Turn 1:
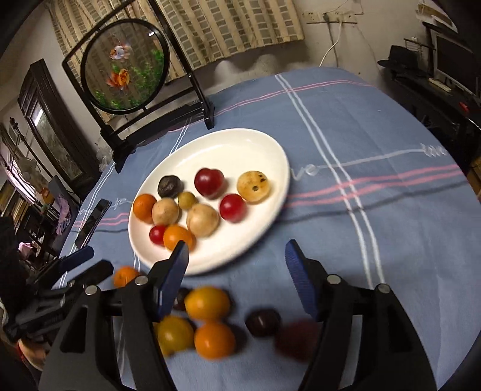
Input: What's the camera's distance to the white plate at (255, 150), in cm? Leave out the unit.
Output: 27.7
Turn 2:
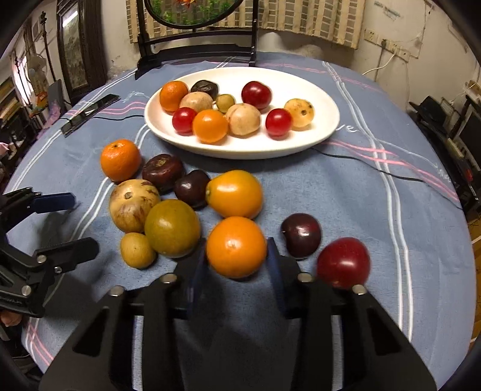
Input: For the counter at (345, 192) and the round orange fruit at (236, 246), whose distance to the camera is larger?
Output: counter
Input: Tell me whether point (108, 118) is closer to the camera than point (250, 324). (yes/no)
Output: No
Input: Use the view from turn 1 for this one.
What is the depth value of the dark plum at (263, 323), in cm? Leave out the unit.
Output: 12.5
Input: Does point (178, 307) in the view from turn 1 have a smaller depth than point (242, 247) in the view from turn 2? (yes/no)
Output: No
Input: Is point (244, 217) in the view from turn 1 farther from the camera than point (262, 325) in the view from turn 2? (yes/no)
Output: Yes
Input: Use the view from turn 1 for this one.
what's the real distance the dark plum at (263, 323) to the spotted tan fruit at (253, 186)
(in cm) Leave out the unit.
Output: 14.2
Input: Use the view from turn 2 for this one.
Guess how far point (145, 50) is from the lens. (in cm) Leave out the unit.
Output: 38.8
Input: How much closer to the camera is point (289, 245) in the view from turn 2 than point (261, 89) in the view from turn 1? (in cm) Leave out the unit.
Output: 34.4
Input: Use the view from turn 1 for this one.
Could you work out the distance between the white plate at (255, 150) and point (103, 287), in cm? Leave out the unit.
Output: 34.7
